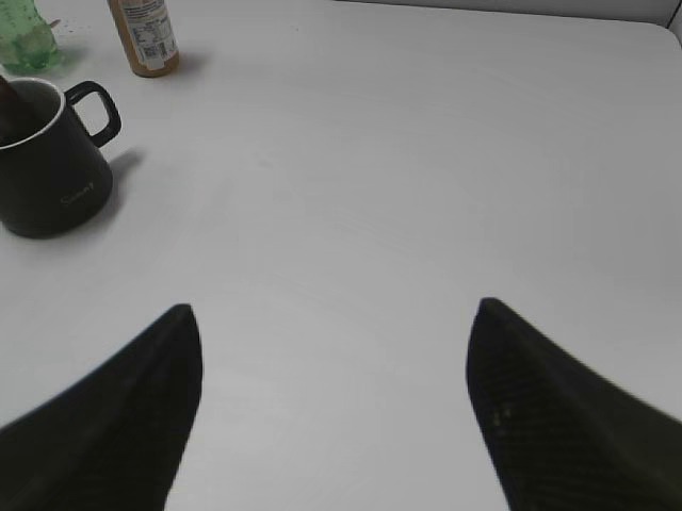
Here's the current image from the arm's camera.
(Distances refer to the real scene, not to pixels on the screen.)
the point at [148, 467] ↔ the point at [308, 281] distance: 289 millimetres
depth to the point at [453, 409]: 320 millimetres
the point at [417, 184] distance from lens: 440 millimetres
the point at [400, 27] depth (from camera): 597 millimetres
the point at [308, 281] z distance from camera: 380 millimetres
